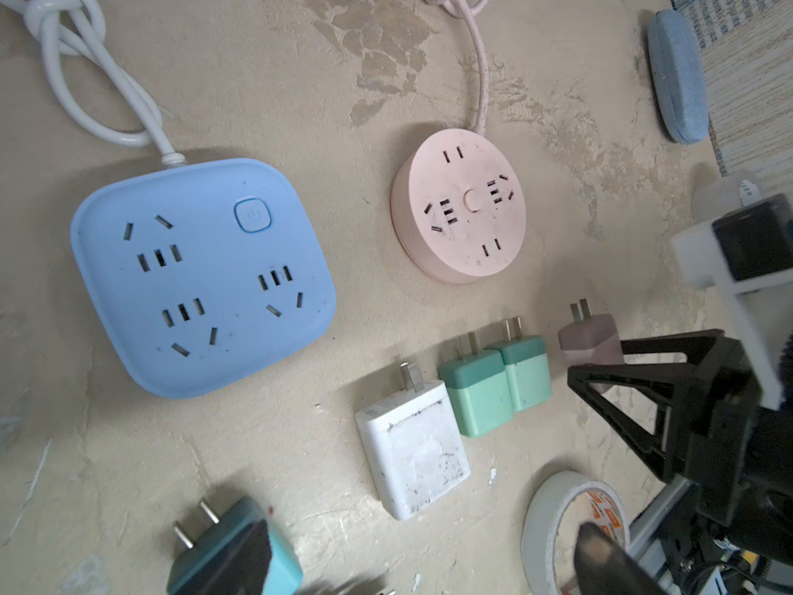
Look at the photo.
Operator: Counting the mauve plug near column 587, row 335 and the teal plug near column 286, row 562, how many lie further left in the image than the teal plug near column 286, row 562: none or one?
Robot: none
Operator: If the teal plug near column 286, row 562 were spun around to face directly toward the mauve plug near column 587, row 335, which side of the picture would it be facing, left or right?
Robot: right
